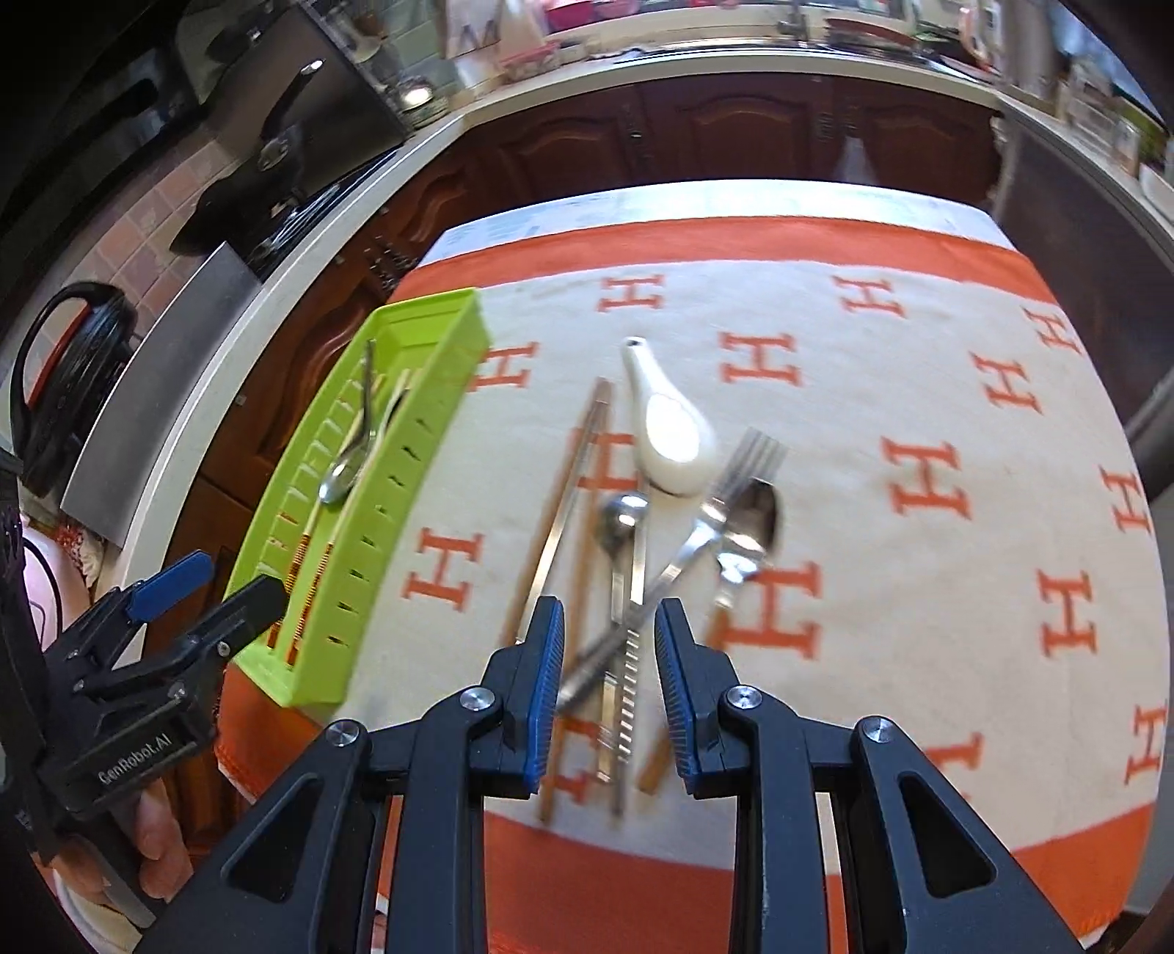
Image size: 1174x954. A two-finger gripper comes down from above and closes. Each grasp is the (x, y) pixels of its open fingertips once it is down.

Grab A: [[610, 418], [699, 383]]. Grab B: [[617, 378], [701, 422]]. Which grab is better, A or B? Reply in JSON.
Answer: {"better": "A", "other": "finger_hits_object"}

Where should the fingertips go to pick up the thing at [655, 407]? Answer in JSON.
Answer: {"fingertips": [[619, 414], [696, 388]]}

